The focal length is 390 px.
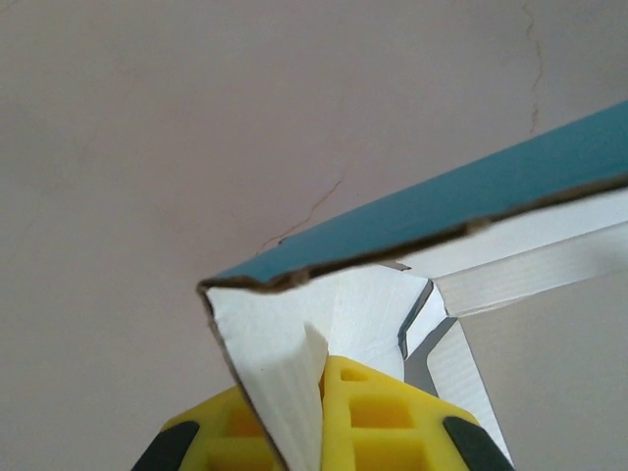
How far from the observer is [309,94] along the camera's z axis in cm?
24.9

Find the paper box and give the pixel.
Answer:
(443, 211)

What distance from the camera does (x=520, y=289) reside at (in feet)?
0.683

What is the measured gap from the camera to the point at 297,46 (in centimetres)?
25.7

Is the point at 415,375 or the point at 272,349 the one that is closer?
the point at 272,349

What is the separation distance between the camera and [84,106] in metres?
0.267

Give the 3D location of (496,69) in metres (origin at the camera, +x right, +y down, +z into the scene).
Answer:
(0.113, -0.103, 0.238)

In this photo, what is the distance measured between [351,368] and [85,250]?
0.735ft

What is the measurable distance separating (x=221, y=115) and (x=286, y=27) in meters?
0.075

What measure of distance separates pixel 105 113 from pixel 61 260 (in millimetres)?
104

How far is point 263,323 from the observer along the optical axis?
0.195 feet

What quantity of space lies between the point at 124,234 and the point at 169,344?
7.6 cm

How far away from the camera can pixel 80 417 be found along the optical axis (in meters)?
0.224

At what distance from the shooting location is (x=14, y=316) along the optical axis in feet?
0.793

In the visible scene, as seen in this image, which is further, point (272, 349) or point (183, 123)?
point (183, 123)

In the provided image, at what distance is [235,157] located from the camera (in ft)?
0.807

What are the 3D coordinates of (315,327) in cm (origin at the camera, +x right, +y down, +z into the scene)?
(0.0, 2.0, 8.2)
